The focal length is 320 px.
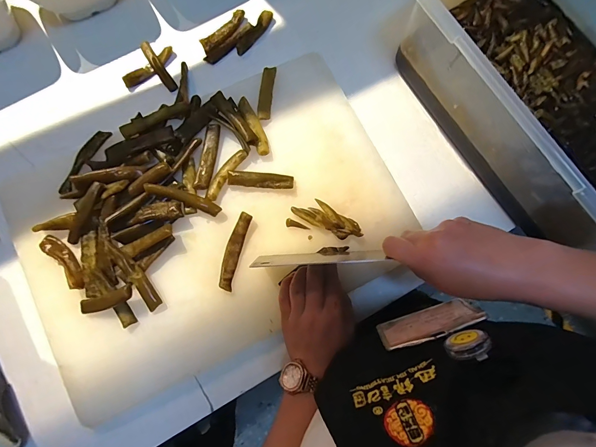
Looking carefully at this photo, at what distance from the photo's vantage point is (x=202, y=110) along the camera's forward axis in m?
0.429

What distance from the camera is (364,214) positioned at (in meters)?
0.419

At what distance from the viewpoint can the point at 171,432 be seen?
14.82 inches

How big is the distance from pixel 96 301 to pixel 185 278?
0.329 feet

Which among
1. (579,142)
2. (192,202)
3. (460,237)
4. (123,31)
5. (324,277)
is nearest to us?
(460,237)

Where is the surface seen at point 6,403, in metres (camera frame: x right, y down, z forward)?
(-0.336, 0.208, 0.365)

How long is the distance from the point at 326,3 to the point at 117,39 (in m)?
0.327

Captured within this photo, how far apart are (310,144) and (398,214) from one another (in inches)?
5.95

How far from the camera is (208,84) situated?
0.470 metres

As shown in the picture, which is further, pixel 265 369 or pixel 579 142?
pixel 579 142

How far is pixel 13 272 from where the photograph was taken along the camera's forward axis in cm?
41.2

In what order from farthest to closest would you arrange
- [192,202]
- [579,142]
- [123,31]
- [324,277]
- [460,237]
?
[123,31] → [579,142] → [192,202] → [324,277] → [460,237]

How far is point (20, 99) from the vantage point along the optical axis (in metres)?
0.456

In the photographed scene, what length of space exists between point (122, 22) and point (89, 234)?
33.3 cm

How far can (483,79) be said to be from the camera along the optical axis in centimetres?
34.0

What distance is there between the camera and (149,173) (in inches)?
15.16

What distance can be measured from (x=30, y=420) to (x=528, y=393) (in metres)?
0.507

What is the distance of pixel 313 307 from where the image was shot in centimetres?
34.7

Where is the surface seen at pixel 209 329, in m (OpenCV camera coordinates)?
(-0.107, 0.129, 0.384)

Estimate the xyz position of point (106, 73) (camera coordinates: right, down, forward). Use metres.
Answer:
(-0.281, -0.220, 0.465)

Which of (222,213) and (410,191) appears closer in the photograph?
(222,213)

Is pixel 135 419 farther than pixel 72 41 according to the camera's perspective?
No

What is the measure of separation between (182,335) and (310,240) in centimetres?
19.5
